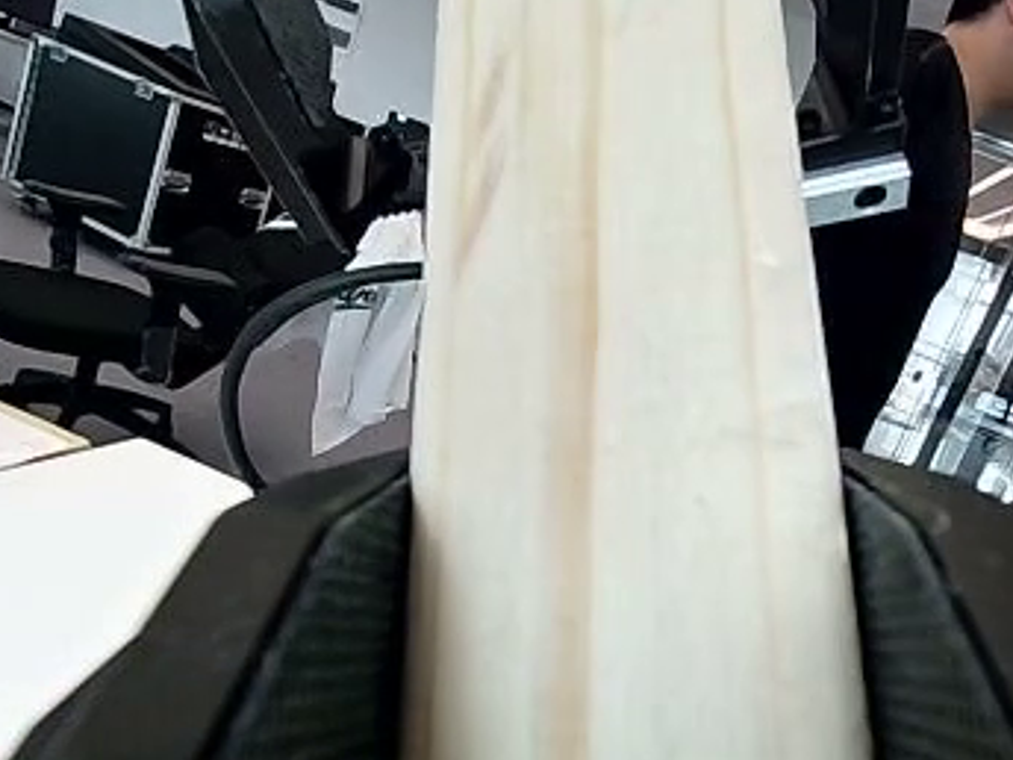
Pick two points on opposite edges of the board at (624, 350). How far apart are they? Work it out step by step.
True span ~ 3.9 cm
Edges: (422, 362), (816, 340)
Apparent span = sqrt((816 - 422)**2 + (362 - 340)**2) = 395 px
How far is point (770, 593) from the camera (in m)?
0.078
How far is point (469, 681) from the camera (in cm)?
7.6
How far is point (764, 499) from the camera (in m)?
0.081
